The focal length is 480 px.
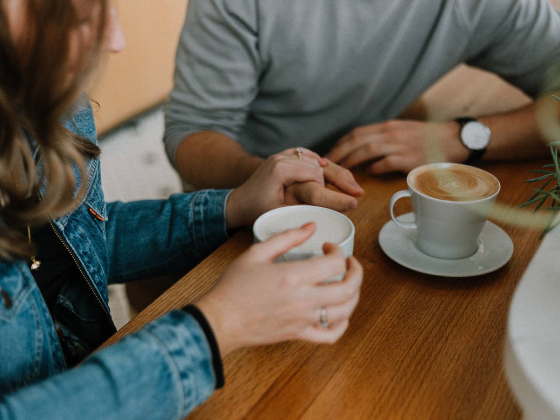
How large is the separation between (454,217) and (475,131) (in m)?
0.45

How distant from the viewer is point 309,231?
552 mm

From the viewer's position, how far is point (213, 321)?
0.48m

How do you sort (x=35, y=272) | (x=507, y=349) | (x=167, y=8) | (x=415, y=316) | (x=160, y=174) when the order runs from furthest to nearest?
1. (x=167, y=8)
2. (x=160, y=174)
3. (x=35, y=272)
4. (x=415, y=316)
5. (x=507, y=349)

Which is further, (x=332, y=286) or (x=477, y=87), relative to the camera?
(x=477, y=87)

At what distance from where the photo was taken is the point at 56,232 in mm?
695

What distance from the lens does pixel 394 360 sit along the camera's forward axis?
0.54 metres

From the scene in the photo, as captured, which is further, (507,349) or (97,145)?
(97,145)

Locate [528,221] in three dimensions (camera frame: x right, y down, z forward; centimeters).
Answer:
(40, 2, 77)

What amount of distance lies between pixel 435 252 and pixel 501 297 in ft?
0.35

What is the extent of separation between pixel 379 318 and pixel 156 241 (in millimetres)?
441

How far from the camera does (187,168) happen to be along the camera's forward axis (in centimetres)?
112

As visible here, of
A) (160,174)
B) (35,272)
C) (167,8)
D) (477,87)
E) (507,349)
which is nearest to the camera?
(507,349)

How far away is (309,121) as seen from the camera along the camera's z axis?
1.31m

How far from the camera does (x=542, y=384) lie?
0.34 metres

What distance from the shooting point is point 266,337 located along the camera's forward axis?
50 cm

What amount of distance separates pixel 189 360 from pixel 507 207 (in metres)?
0.61

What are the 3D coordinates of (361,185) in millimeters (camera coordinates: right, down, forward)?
(156, -47, 914)

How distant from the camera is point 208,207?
84cm

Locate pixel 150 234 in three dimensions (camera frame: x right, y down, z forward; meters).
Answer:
(-0.23, 0.04, 0.87)

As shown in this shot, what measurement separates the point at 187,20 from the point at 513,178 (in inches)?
32.6

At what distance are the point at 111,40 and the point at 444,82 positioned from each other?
1236mm

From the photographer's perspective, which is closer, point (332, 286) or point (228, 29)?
point (332, 286)
